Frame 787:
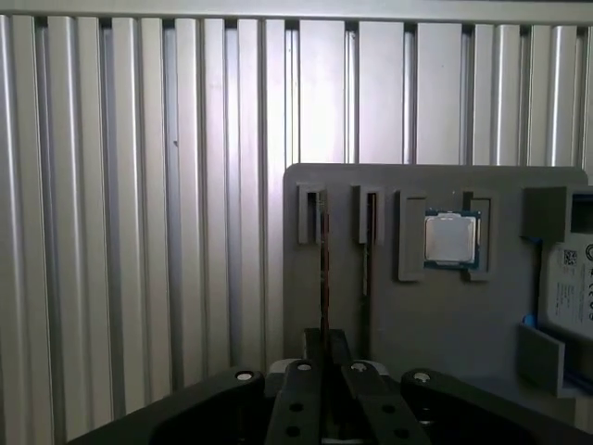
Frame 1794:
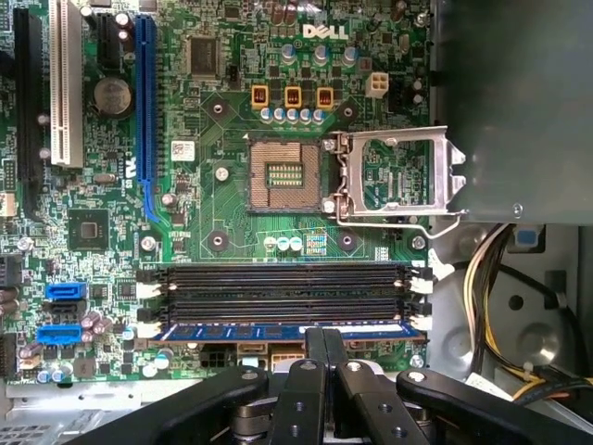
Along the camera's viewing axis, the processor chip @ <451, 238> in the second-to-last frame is 23.2 cm out.
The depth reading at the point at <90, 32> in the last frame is 19.7 cm.
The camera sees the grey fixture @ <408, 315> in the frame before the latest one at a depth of 24.3 cm.
